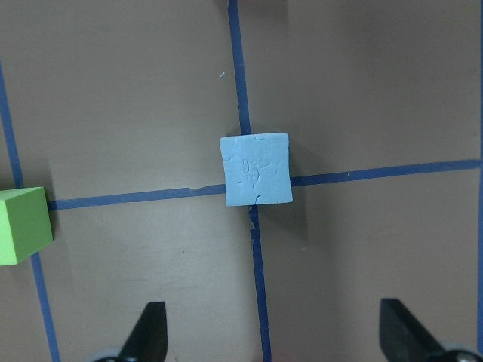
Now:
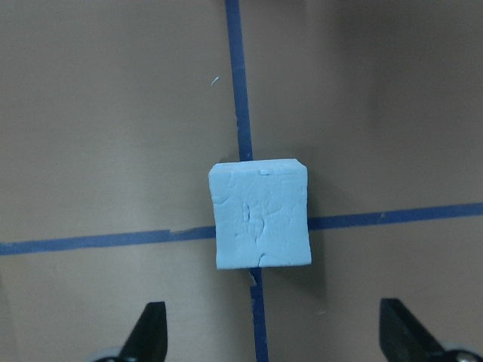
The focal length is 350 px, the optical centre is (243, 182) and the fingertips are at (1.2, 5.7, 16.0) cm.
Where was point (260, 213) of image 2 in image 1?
[256, 166]
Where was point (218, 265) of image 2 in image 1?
[227, 204]
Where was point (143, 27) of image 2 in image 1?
[166, 37]
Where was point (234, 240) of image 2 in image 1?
[238, 186]
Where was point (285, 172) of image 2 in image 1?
[273, 137]
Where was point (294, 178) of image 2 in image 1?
[279, 141]
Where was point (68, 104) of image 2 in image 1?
[111, 94]
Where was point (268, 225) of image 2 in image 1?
[261, 175]
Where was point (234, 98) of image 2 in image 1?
[236, 88]
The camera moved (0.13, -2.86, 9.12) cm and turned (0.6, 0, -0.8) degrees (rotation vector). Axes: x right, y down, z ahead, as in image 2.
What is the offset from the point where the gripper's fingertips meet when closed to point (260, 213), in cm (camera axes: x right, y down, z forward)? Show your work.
In image 1: (256, 166)
Lens distortion: small
Without the rotation = (256, 166) rotated by (-0.6, 0, 0.8) degrees = (256, 170)
Disparity in y = 170 − 213 = -43 px
Pixels from centre = 170 − 182 = -12 px
Depth = (focal length × move down − pixels from centre × move ahead) ÷ disparity = (350 × (-2.86) − (-12) × 9.12) ÷ (-43) = (-1001 − (-109.44)) ÷ (-43) = -891.56 ÷ (-43) = 20.7 cm
Right of the camera = (x − centre x) × depth ÷ focal length = (260 − 243) × 20.7 ÷ 350 = 1.0 cm
Down from the camera = (y − centre y) × depth ÷ focal length = (213 − 182) × 20.7 ÷ 350 = 1.8 cm
From the fingertips = (right, down, depth) − fingertips = (1.0, 1.8, 20.7) − (1.2, 5.7, 16.0) = (-0.2, -3.9, 4.7) cm
Between the fingers? no
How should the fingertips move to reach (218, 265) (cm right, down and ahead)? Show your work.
In image 1: (227, 204)
Lens distortion: small
Without the rotation = (227, 204) rotated by (-0.6, 0, 0.8) degrees = (227, 207)
Disparity in y = 207 − 265 = -58 px
Pixels from centre = 207 − 182 = 25 px
Depth = (focal length × move down − pixels from centre × move ahead) ÷ disparity = (350 × (-2.86) − 25 × 9.12) ÷ (-58) = (-1001 − 228) ÷ (-58) = -1229 ÷ (-58) = 21.2 cm
Right of the camera = (x − centre x) × depth ÷ focal length = (218 − 243) × 21.2 ÷ 350 = -1.5 cm
Down from the camera = (y − centre y) × depth ÷ focal length = (265 − 182) × 21.2 ÷ 350 = 5.0 cm
From the fingertips = (right, down, depth) − fingertips = (-1.5, 5.0, 21.2) − (1.2, 5.7, 16.0) = (-2.7, -0.7, 5.2) cm
Between the fingers? no
